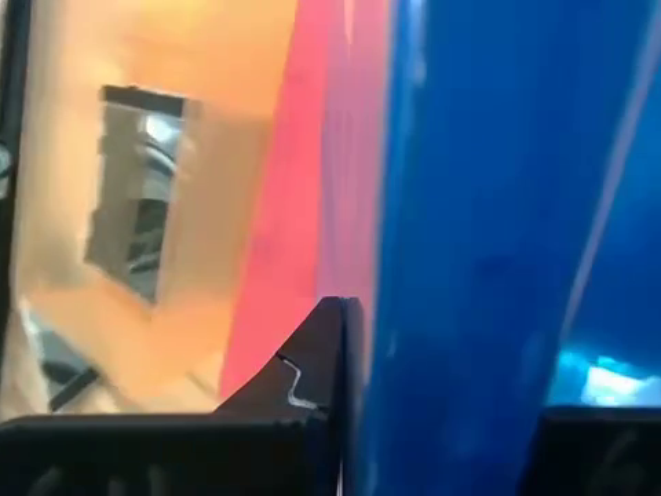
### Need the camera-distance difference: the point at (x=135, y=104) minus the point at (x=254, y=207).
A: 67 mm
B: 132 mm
A

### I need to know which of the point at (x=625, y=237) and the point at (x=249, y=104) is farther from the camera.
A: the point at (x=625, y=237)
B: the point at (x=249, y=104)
B

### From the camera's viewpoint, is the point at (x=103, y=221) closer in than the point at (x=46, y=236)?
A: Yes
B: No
A

